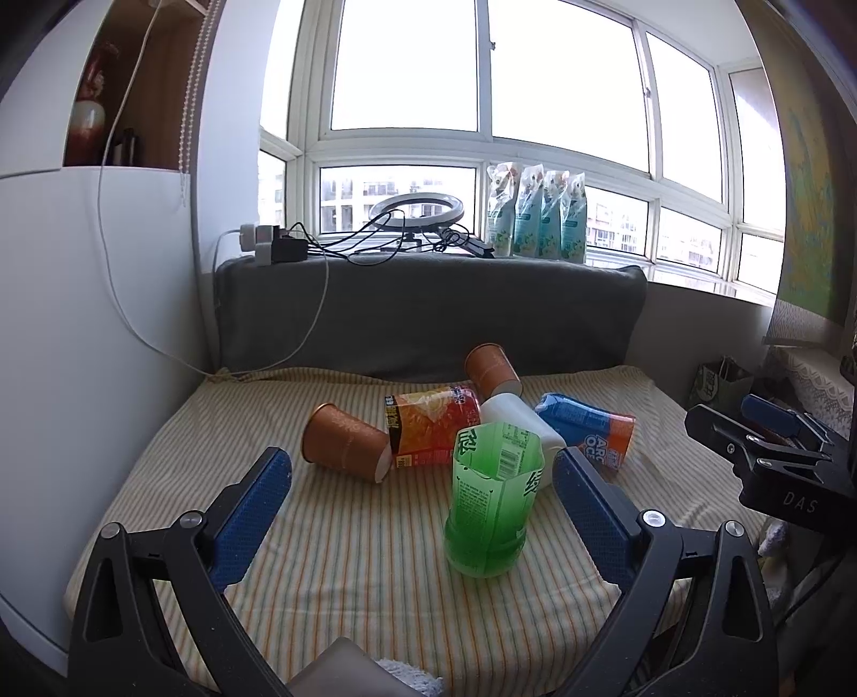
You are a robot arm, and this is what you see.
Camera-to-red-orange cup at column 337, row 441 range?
Roughly 12.1 inches from the viewpoint.
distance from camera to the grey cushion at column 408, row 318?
It's about 21.4 inches away.
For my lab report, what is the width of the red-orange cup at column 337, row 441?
2.2 inches or so.
